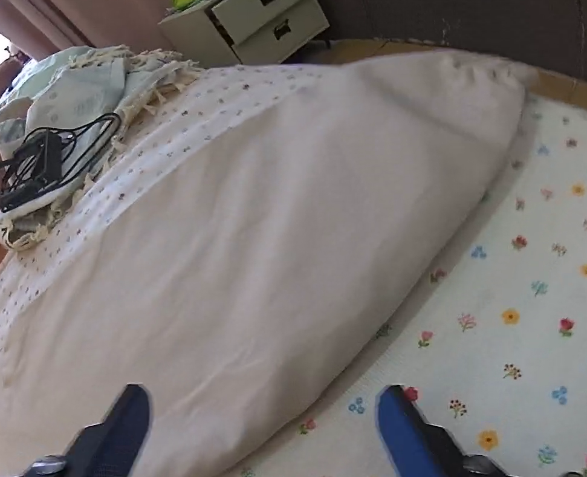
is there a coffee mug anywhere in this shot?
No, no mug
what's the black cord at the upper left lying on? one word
Cloth
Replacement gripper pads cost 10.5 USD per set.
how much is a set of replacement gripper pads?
10.5 USD
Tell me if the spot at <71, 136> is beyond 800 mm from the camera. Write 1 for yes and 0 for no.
0
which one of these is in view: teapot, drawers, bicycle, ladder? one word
Drawers
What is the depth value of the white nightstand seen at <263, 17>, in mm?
1029 mm
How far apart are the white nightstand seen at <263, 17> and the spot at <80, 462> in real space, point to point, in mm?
1211 mm
